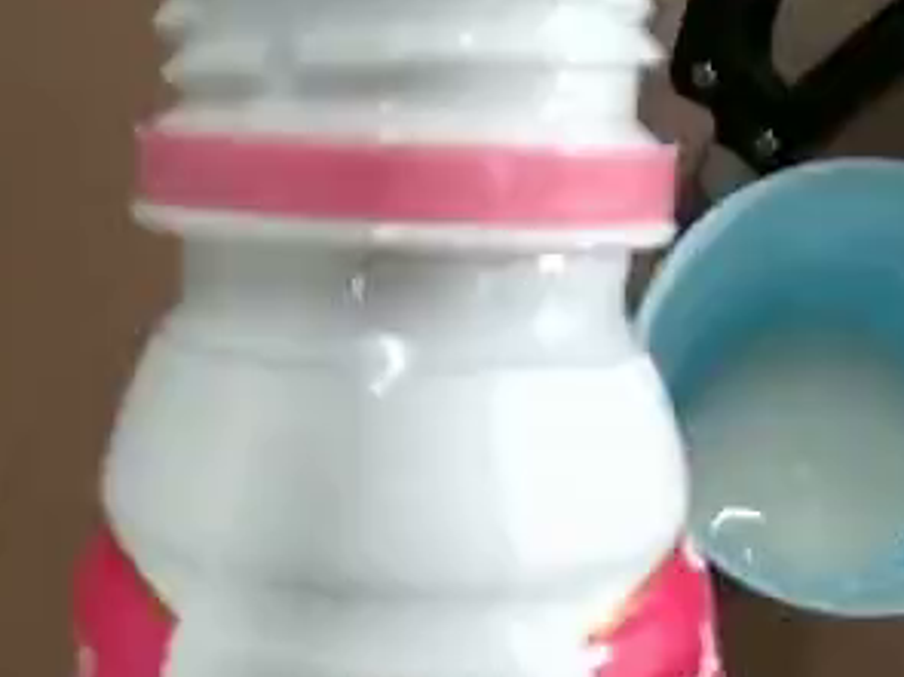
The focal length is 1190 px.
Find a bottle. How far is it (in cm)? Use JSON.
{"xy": [406, 571], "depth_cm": 7.5}
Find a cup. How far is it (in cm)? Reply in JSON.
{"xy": [877, 384], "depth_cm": 26.1}
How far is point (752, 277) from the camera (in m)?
0.23
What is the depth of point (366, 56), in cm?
7.5
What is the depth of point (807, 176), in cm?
20.4
